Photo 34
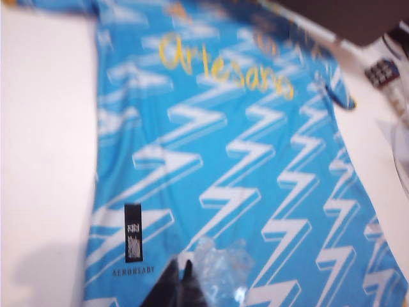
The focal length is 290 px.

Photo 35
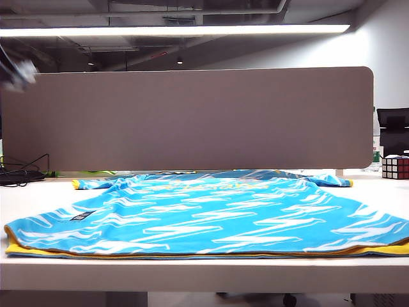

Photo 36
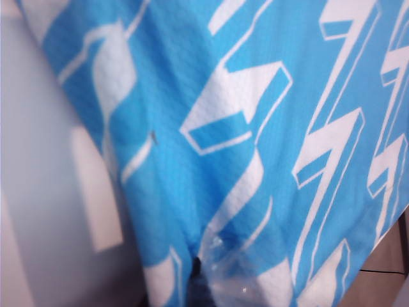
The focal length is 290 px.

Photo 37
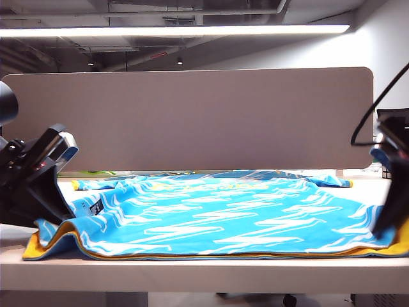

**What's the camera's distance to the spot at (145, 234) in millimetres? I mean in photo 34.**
about 280 mm

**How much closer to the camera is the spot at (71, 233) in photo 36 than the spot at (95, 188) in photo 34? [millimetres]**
191 mm

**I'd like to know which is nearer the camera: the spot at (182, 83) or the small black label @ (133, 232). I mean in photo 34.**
the small black label @ (133, 232)

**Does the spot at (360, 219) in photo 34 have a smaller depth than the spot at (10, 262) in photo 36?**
no

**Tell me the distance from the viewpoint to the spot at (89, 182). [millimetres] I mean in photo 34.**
about 276 mm

